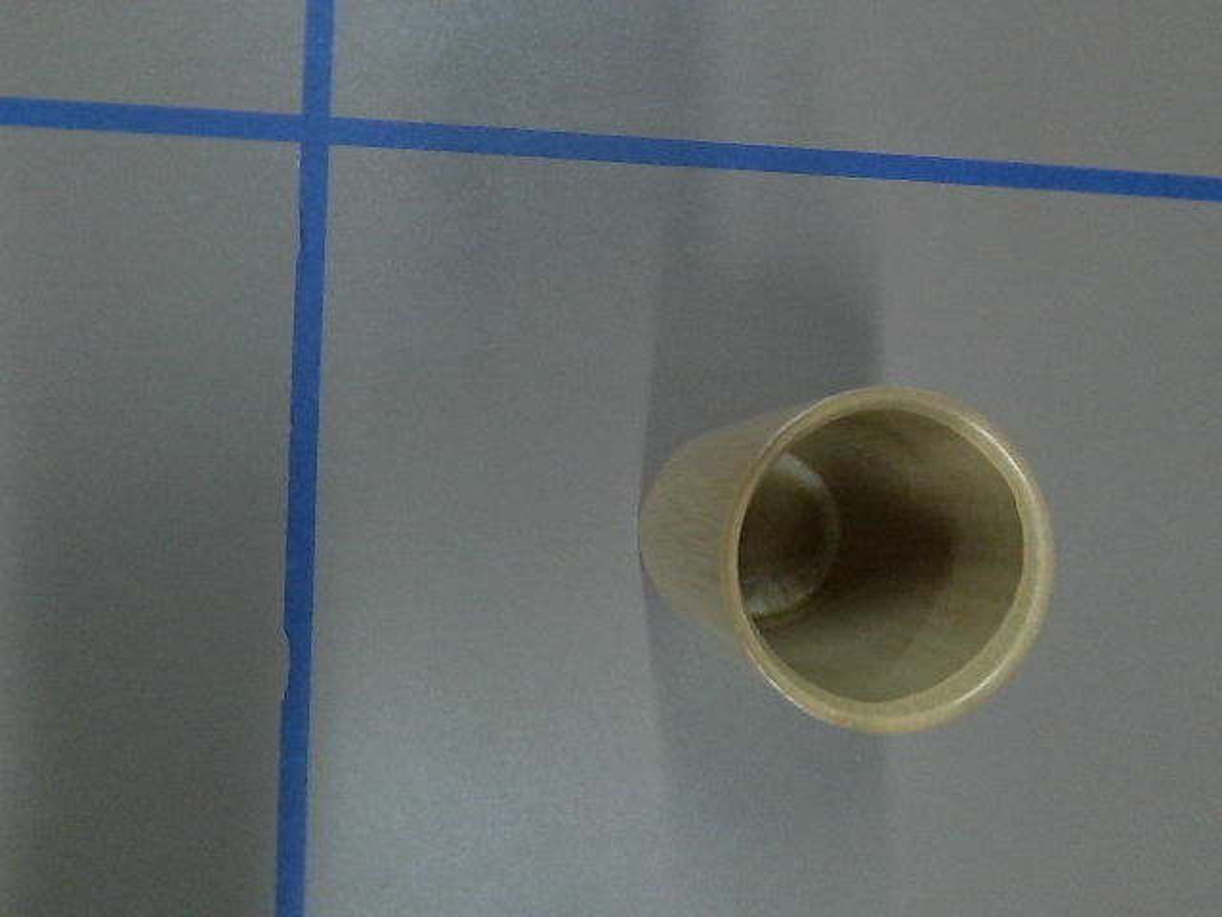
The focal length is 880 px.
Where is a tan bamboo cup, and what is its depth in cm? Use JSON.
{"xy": [860, 535], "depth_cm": 32.2}
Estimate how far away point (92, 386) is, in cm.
31.2
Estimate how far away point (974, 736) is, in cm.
34.7
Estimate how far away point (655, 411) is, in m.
0.335
